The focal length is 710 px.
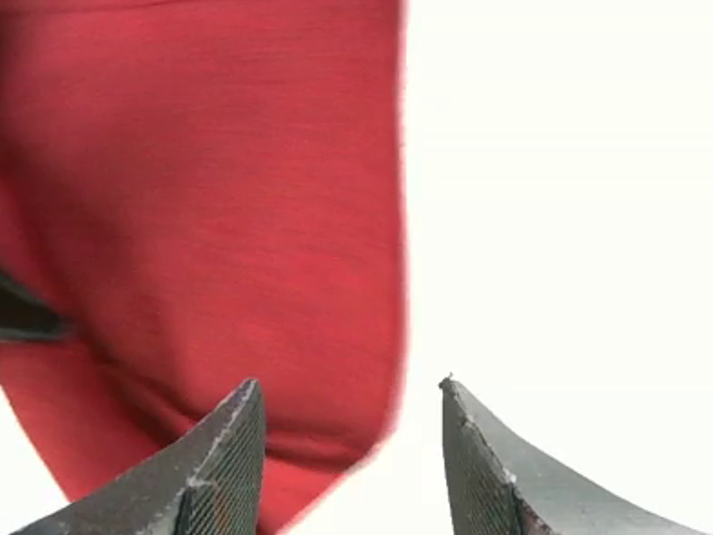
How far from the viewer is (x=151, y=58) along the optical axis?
0.275 m

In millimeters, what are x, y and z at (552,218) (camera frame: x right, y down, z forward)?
(64, -16, 232)

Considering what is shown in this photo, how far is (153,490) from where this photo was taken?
83 millimetres

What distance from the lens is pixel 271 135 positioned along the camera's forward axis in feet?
0.856

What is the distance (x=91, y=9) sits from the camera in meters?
0.285

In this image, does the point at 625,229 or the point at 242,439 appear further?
the point at 625,229

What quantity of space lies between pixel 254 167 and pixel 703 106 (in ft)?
0.495

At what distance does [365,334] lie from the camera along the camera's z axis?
0.251m

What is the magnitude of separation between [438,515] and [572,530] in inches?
7.33

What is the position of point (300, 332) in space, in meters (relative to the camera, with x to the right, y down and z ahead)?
(-0.020, 0.024, 0.258)

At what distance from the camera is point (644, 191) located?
223 mm

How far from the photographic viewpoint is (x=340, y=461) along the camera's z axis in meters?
0.254

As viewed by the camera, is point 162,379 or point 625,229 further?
point 162,379

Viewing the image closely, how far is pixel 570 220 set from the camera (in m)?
0.230

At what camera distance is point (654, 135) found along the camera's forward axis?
222 mm

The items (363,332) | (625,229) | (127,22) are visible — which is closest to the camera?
(625,229)

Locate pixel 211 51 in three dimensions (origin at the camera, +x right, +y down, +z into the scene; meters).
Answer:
(-0.054, -0.080, 0.267)

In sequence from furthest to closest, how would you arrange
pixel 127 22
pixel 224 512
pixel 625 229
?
pixel 127 22, pixel 625 229, pixel 224 512

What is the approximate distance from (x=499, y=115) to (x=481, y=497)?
16.2cm

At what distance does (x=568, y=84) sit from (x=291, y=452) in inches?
6.28

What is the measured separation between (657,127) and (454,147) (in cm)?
6.4

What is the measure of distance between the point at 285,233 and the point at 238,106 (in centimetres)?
5.0

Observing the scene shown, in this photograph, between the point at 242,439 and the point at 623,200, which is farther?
the point at 623,200
